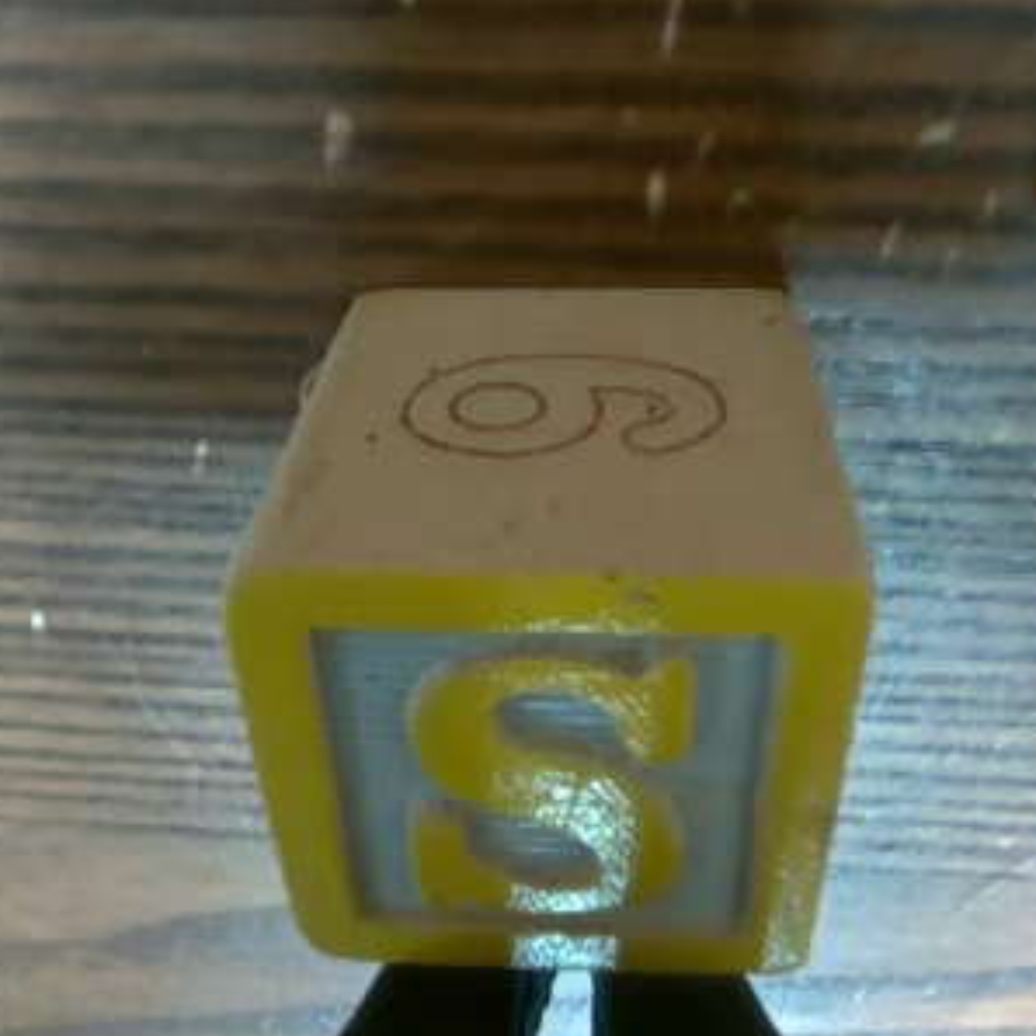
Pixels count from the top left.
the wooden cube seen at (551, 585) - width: 3.2cm
